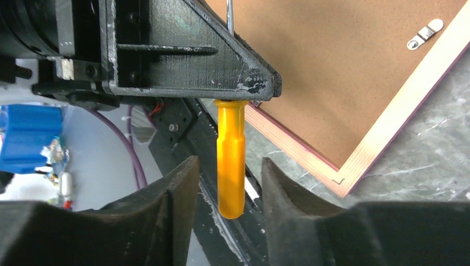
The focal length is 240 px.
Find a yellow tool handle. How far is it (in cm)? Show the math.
Location: (230, 139)
Opposite edges: (217, 159), (244, 159)
Apparent size = 244 - 217 = 27 px
Real size: about 1.5 cm
Depth = focal length * real size / apparent size = 240 * 1.5 / 27 = 13.3 cm
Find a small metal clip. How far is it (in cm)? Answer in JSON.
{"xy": [434, 26], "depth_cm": 16.3}
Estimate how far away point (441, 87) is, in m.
0.17
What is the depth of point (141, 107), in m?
0.40
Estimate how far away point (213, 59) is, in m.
0.12
